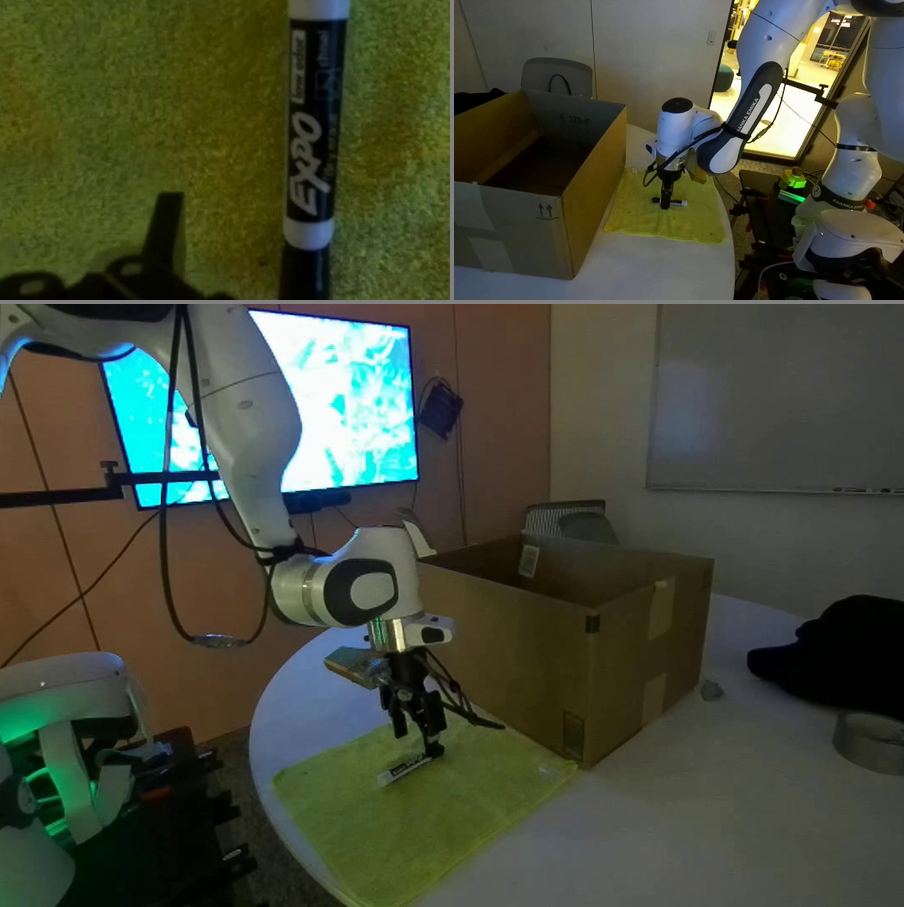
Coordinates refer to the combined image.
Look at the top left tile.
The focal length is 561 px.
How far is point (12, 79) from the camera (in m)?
0.20
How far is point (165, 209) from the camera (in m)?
0.14
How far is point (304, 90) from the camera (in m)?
0.17
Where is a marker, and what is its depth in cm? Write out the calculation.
Pixel: (309, 122)
Edges: (287, 133), (339, 135)
Span in pixels = sqrt((339 - 287)^2 + (135 - 133)^2) = 52 px
Actual span: about 1.6 cm
Distance from the camera = focal length * actual span / span in pixels = 561 * 1.6 / 52 = 17.3 cm
